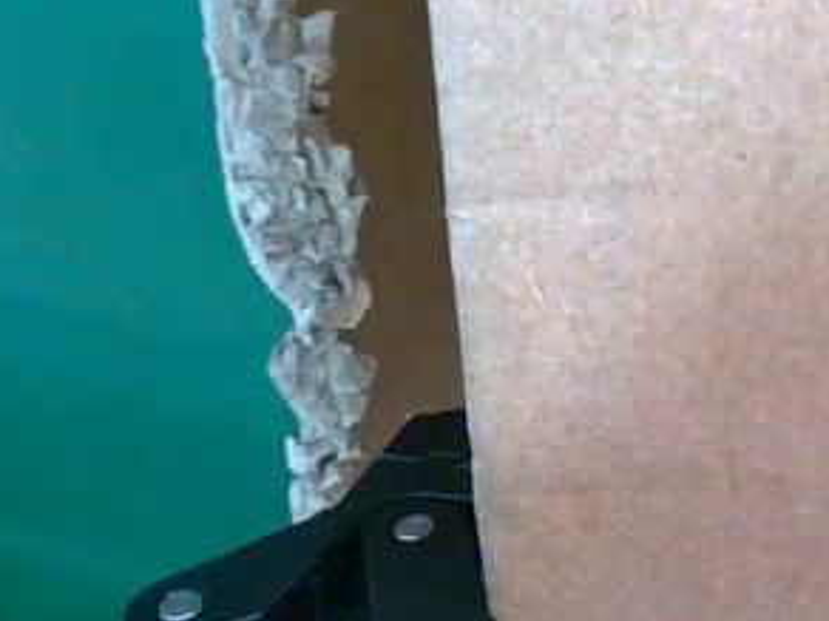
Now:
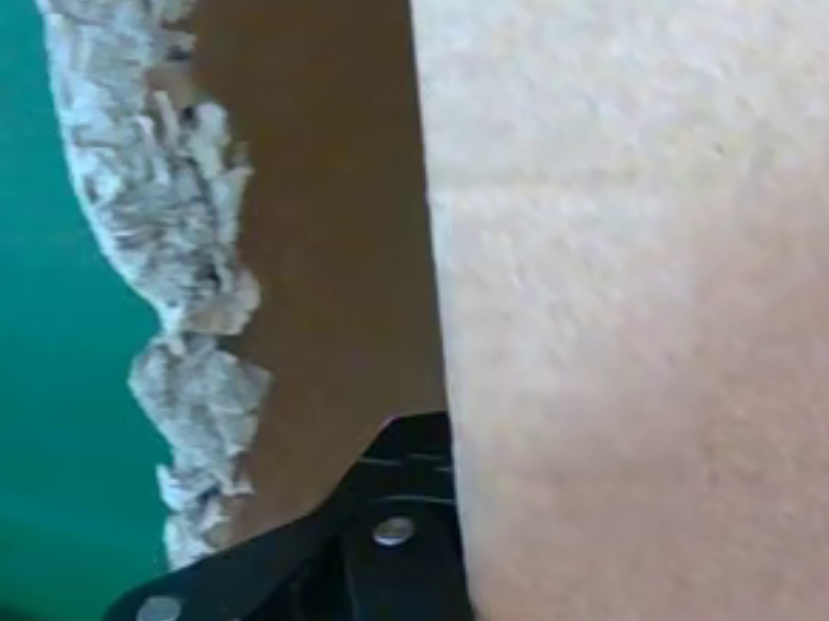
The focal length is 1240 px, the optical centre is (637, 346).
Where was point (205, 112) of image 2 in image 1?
[336, 152]
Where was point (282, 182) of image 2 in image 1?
[389, 208]
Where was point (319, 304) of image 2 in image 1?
[413, 308]
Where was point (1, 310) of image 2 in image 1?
[7, 345]
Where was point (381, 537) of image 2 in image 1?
on the gripper
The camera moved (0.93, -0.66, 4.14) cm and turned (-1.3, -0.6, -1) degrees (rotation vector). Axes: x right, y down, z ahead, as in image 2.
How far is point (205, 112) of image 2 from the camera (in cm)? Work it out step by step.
Match in image 1: (336, 152)
Lens distortion: small
With the camera's turn undone = (336, 152) rotated by (1.3, 0.6, 1) degrees = (352, 118)
Shift in x = 352 - 205 = 147 px
Pixels from centre = 352 - 637 = -285 px
Depth = (focal length · move right - pixels from centre · move ahead) / shift = (1240 · 0.93 - (-285) · 4.14) / 147 = (1153.2 - (-1179.9)) / 147 = 2333.1 / 147 = 15.9 cm
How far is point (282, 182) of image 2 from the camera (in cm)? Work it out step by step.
Match in image 1: (389, 208)
Lens distortion: small
With the camera's turn undone = (389, 208) rotated by (1.3, 0.6, 1) degrees = (404, 176)
Shift in x = 404 - 282 = 122 px
Pixels from centre = 404 - 637 = -233 px
Depth = (focal length · move right - pixels from centre · move ahead) / shift = (1240 · 0.93 - (-233) · 4.14) / 122 = (1153.2 - (-964.62)) / 122 = 2117.82 / 122 = 17.4 cm
